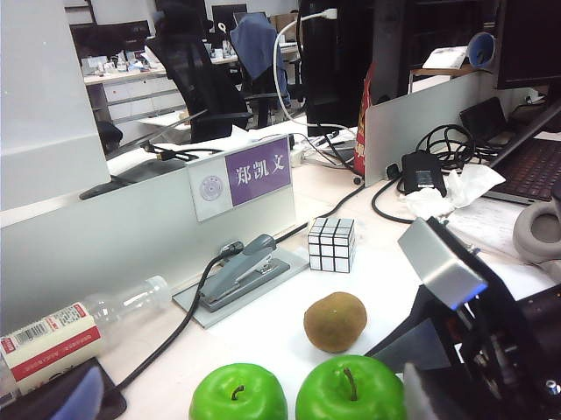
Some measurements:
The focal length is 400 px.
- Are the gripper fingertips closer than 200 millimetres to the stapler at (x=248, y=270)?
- No.
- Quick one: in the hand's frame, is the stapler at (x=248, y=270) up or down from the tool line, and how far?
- 248 millimetres down.
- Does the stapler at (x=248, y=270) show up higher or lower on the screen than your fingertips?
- Higher.
